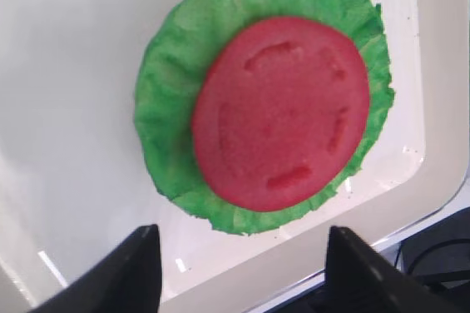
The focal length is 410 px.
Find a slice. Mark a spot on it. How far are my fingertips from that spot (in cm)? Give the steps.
Where the fingertips would meet: at (245, 242), depth ≈ 12.1 cm
Slice: at (280, 114), depth ≈ 16.9 cm
Ahead = object depth - fingertip depth = 16.9 - 12.1 = 4.8 cm
Right of the fingertips ≈ 1.5 cm
Down from the fingertips ≈ -4.2 cm
Distance = √(ahead² + right² + down²) = √(4.8² + 1.5² + (-4.2)²) = 6.6 cm
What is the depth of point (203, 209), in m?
0.181
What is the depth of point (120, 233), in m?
0.196
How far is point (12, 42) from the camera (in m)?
0.151
